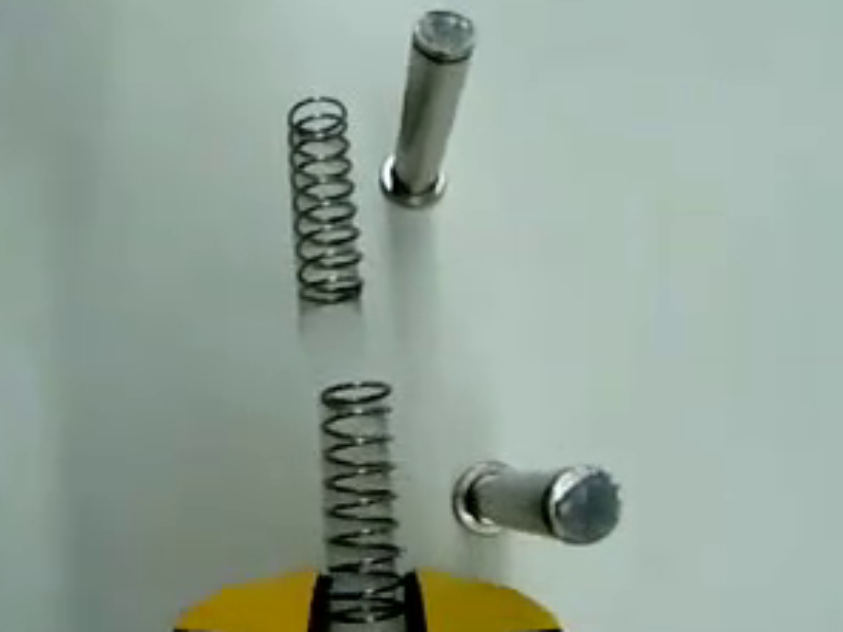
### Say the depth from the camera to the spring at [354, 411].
about 14 centimeters

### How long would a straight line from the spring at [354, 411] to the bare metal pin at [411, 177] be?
about 6 centimeters

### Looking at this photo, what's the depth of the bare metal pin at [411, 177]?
about 14 centimeters

